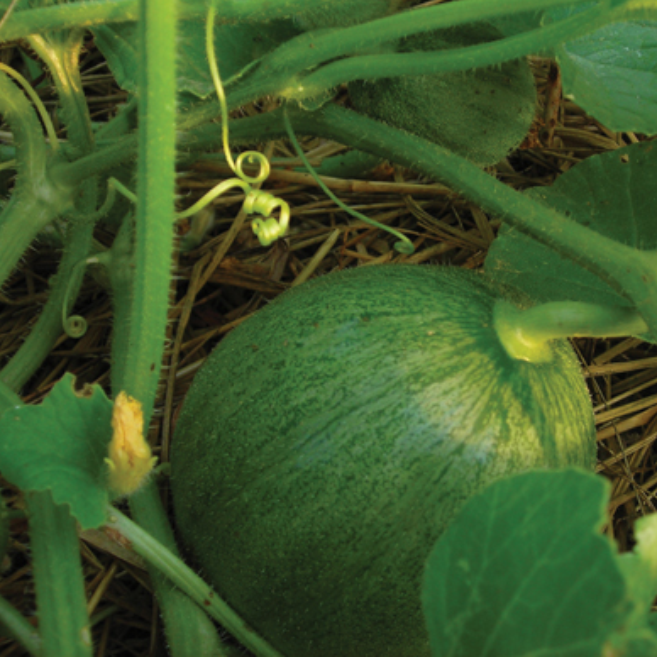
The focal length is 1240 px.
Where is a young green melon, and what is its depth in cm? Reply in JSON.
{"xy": [456, 99], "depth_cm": 46.6}
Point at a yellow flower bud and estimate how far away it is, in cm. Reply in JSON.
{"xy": [127, 449], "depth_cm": 33.9}
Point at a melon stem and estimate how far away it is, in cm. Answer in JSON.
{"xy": [559, 325], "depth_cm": 39.0}
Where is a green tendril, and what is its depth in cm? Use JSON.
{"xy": [219, 83], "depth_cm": 38.4}
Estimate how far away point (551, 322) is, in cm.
39.1
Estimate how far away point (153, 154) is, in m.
0.34
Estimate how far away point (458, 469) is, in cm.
37.5
